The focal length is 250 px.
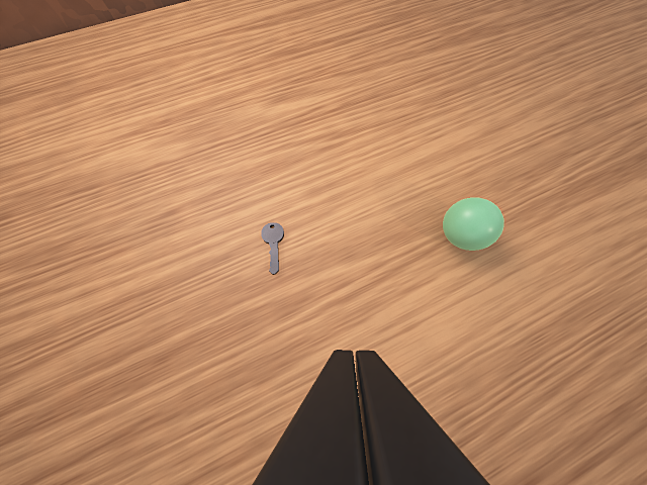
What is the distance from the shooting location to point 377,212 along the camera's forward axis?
237 mm

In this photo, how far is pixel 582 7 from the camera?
14.12 inches

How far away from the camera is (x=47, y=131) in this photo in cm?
28.8

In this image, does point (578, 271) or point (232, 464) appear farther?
point (578, 271)

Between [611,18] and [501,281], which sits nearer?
[501,281]

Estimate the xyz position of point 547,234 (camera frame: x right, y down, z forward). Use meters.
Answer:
(0.197, -0.007, 0.225)

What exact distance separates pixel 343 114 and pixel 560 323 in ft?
0.910

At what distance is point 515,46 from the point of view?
0.328 meters

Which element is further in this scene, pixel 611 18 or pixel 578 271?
pixel 611 18

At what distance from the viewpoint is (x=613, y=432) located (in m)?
0.168

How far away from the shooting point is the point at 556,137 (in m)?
0.267

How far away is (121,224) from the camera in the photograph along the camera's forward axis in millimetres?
239

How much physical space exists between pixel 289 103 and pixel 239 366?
0.909ft

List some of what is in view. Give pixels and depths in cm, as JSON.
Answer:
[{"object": "key", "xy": [273, 241], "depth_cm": 22.4}, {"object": "ball", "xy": [473, 223], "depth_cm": 18.8}]

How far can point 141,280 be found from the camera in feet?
0.712

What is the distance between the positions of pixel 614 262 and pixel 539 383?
0.128 metres

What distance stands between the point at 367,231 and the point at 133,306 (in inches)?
8.09

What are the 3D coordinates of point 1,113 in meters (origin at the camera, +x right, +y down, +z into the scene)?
(-0.382, -0.153, 0.302)
